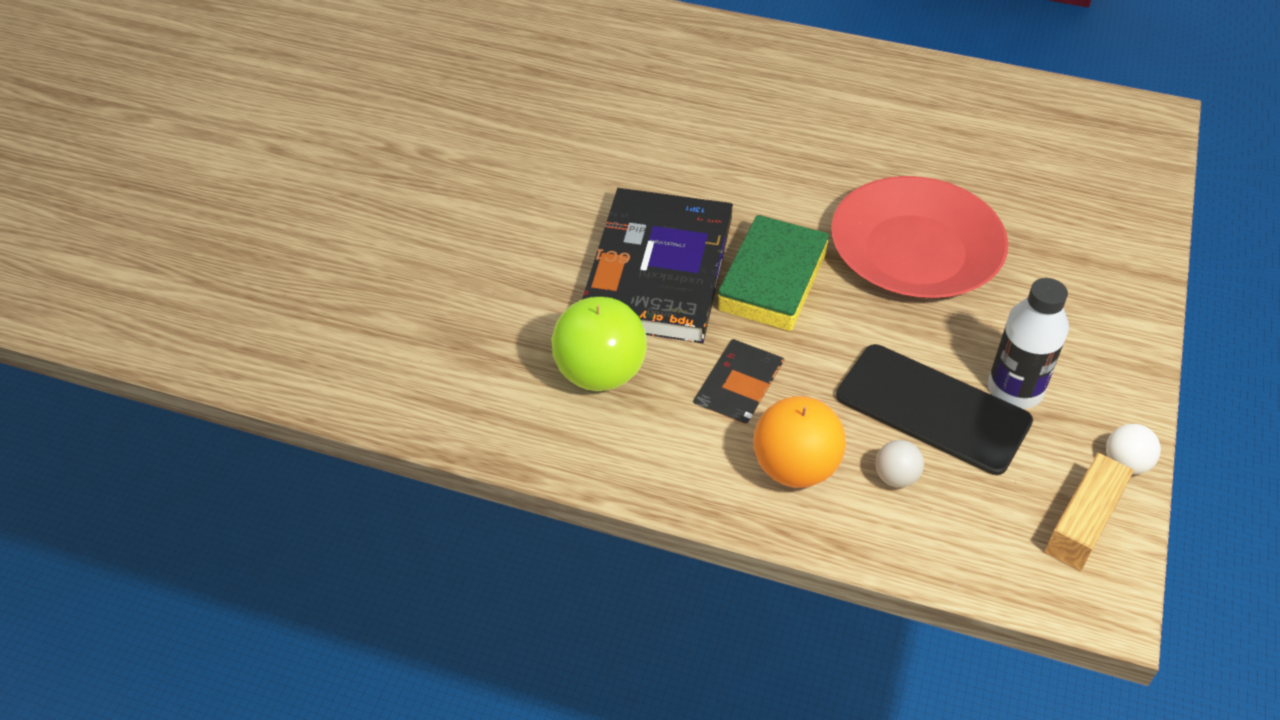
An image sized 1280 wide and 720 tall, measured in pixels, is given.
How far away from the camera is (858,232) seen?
4.196 feet

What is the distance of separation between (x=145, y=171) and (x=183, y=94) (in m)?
0.13

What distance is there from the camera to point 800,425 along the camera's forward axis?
41.11 inches

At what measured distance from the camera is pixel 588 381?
1.12 metres

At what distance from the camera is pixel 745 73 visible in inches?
57.52

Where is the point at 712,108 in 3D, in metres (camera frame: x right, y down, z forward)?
(0.080, -0.276, 1.420)

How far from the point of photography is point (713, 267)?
123.0cm

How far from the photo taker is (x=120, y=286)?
48.88 inches

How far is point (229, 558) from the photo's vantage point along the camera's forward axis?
5.849 feet

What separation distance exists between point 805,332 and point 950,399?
14.8 centimetres

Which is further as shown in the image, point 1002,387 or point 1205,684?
point 1205,684

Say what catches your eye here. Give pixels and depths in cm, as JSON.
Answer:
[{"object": "phone", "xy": [935, 408], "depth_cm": 113.4}, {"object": "ball", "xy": [899, 463], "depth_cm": 106.1}]

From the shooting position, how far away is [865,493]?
1085 millimetres

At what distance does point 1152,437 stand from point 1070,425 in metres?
0.08

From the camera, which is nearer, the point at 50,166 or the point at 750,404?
the point at 750,404

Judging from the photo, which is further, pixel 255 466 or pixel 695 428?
pixel 255 466

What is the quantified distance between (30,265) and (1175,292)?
1.11 metres

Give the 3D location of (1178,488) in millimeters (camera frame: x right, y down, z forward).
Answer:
(776, 185, 1862)
